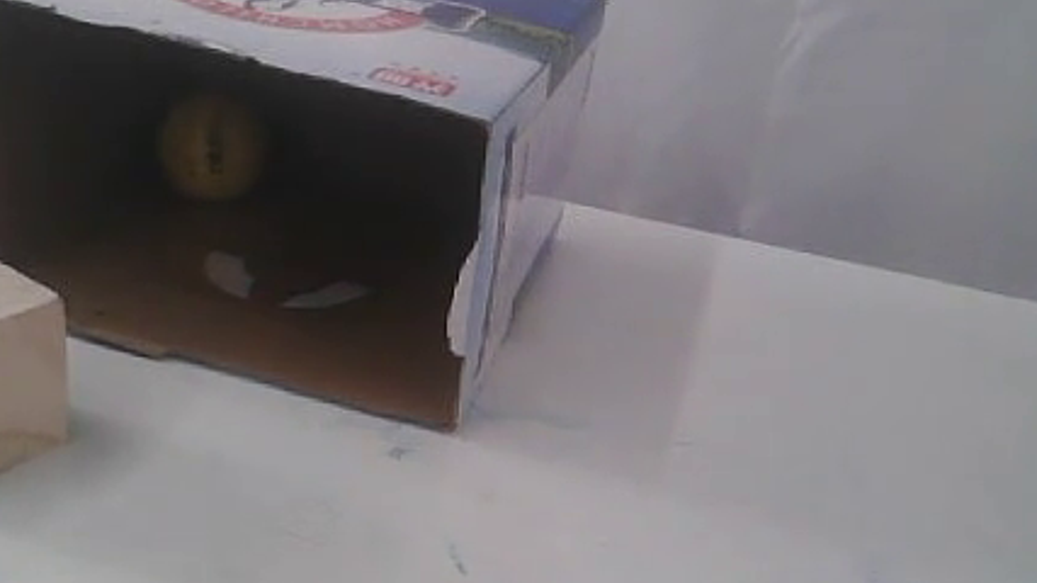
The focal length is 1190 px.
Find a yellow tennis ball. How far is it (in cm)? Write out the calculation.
Pixel: (212, 146)
Opposite edges: (211, 95), (211, 200)
Size in pixels = 200 - 95 = 105 px
Physical size ≈ 5.6 cm
Distance = focal length · physical size / size in pixels = 1190 · 5.6 / 105 = 63.5 cm
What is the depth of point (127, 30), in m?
0.459
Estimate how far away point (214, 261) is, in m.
0.597
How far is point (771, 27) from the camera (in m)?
0.703
